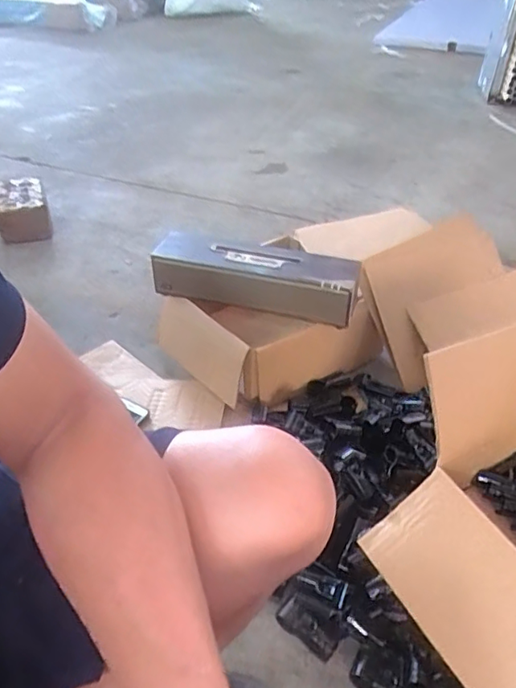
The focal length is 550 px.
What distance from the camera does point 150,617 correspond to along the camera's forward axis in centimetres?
29.9

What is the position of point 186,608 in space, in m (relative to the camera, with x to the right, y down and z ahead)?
(-0.040, 0.148, 0.308)

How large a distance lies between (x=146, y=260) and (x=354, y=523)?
100.3cm

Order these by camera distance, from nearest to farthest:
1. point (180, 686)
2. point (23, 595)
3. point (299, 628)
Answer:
point (180, 686) < point (23, 595) < point (299, 628)

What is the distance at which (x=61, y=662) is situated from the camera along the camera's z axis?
402 millimetres

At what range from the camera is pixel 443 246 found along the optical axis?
1080mm

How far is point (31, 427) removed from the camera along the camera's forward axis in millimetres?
349

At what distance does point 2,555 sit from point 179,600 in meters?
0.191

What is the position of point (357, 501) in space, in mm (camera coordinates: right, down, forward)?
(144, 230, 804)

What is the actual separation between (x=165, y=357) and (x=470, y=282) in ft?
2.061

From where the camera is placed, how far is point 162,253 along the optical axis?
1.090m

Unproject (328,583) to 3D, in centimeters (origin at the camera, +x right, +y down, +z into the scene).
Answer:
(9.3, 31.6, 72.8)

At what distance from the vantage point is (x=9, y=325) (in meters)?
0.340

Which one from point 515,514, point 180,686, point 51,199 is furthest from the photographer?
point 51,199

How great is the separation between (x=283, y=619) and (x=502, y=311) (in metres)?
0.679

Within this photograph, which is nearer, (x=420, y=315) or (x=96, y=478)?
(x=96, y=478)

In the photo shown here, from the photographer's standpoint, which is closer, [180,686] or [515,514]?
[180,686]

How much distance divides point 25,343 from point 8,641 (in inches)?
8.92

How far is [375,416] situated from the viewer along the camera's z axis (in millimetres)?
901

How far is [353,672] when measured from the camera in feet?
2.201

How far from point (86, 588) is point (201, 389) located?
30.29 inches

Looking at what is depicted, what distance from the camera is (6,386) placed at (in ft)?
1.100
